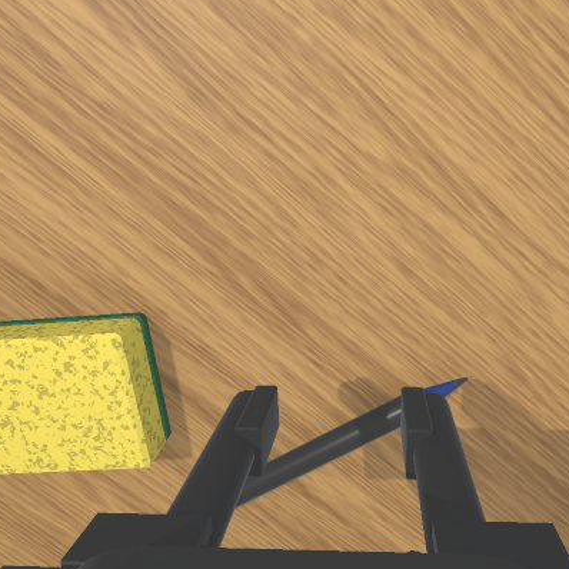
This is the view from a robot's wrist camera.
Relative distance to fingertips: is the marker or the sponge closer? The marker
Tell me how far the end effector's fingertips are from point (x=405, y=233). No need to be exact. 8 cm
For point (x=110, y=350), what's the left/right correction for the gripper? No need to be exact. Left by 10 cm
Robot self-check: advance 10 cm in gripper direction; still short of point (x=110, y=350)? Nope
